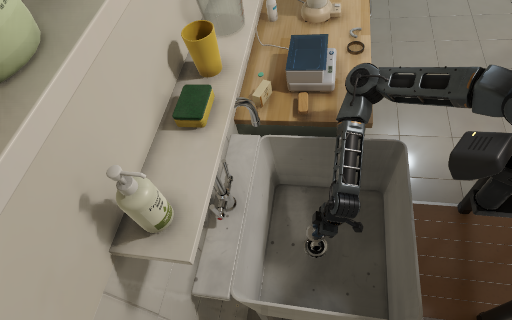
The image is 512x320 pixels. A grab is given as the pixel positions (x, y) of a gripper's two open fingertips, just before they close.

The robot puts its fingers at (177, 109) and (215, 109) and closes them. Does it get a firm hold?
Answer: Yes

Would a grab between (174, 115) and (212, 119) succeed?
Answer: Yes

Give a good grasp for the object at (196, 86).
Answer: [[172, 122], [211, 121]]

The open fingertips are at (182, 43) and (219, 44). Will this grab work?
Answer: Yes

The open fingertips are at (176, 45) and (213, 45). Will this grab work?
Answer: No

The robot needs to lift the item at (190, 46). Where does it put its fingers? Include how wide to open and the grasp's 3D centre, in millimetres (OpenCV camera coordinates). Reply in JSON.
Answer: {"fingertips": [[182, 43], [222, 39]], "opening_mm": 90, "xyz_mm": [-118, -257, 730]}

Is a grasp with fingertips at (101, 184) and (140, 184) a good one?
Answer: No

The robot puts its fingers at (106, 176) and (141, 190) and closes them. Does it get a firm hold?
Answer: No

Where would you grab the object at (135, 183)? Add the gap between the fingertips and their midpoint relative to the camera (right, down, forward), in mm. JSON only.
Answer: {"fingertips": [[112, 197], [131, 166]], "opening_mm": 53, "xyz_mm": [-194, 32, 486]}

